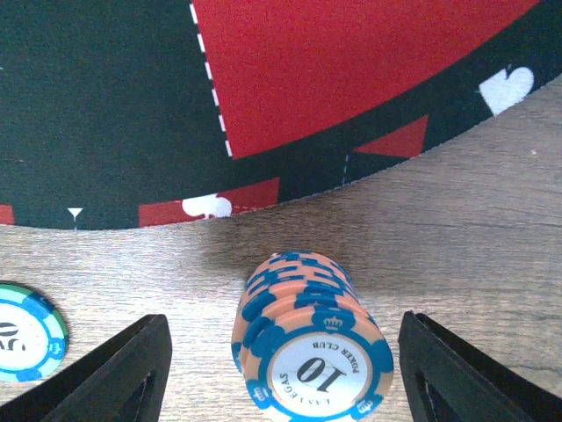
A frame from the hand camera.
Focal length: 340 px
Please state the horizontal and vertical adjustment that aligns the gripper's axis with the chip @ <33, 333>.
Move the gripper 9.0 cm left and 2.0 cm down.

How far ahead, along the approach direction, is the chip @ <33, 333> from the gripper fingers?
1.9 cm.

